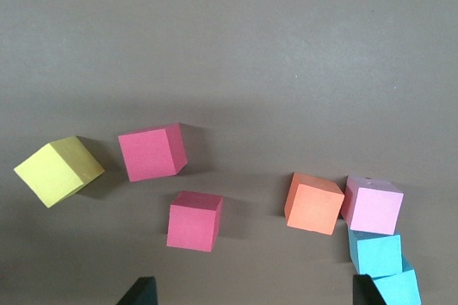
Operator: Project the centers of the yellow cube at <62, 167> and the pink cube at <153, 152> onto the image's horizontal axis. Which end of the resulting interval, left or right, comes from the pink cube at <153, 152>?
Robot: right
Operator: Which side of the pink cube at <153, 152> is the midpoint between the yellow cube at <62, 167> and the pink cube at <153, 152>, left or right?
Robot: left
